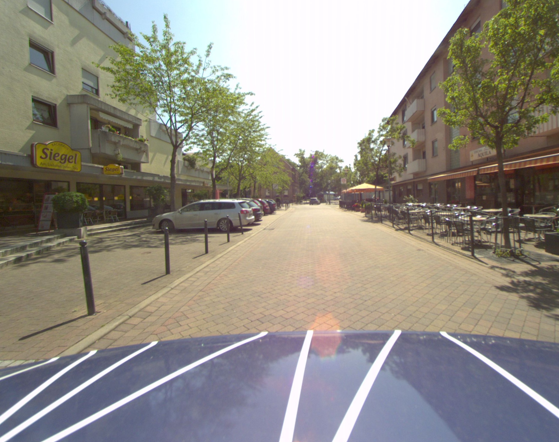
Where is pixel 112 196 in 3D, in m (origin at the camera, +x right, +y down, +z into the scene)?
(-13.21, -2.12, 22.78)

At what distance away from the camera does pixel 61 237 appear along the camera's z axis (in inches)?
445

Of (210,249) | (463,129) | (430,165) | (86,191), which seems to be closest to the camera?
(463,129)

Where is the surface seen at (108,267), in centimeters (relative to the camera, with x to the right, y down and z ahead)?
(-406, 110, 700)

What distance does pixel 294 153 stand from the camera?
2788 inches

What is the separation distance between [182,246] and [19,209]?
14.6 metres

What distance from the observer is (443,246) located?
24.8 ft

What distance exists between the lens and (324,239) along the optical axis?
9.83 metres

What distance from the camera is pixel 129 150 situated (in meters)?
17.4

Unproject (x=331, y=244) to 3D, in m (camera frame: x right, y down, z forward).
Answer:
(1.90, 0.79, 8.96)

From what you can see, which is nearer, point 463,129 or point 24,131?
point 463,129

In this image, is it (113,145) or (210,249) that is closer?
(210,249)

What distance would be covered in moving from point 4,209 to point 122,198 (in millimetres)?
5552

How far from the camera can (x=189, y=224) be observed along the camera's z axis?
12.4 m

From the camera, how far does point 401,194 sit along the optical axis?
3233cm

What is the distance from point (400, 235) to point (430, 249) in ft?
8.37

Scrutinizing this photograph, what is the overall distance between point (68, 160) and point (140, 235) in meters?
4.51

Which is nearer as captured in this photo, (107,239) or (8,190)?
(107,239)

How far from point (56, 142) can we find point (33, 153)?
4117 mm

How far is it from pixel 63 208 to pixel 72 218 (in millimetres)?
504

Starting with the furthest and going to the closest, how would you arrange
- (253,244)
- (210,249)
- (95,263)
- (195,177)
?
1. (195,177)
2. (253,244)
3. (210,249)
4. (95,263)

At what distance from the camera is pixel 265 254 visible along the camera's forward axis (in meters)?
7.75

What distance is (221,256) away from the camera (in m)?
7.69
